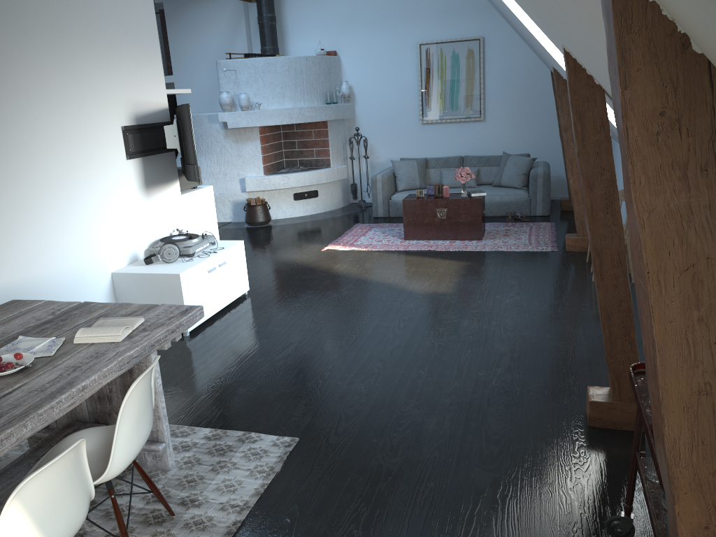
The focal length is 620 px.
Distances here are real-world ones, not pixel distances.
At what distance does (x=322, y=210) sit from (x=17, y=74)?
593 centimetres

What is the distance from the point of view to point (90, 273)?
15.0ft

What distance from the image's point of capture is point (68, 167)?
4.35 metres

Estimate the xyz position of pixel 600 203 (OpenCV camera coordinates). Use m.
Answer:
(1.12, -0.30, 2.86)

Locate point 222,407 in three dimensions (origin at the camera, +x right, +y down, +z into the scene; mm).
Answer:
(-796, 812, 3629)

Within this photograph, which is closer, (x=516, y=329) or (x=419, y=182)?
(x=516, y=329)

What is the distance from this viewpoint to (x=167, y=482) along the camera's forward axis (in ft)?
9.59

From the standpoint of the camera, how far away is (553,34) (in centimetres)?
281

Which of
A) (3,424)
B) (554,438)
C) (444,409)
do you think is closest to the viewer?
(3,424)

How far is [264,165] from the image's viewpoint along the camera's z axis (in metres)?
9.12

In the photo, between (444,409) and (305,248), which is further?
(305,248)

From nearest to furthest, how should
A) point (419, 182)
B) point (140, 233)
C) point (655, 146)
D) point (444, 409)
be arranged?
1. point (655, 146)
2. point (444, 409)
3. point (140, 233)
4. point (419, 182)

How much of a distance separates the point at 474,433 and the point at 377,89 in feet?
24.4

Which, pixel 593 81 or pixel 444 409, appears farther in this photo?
pixel 444 409

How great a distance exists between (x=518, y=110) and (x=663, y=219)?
28.9 feet

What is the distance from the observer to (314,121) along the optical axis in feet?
29.9

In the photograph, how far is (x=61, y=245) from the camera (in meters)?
4.30

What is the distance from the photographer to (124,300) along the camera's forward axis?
15.9ft

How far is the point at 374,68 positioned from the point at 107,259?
239 inches

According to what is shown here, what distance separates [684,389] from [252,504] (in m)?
2.21

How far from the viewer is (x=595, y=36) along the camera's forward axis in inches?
62.6

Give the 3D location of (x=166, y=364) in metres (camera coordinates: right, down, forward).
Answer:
(-1.33, 0.66, 4.29)

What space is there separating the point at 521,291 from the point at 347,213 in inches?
177
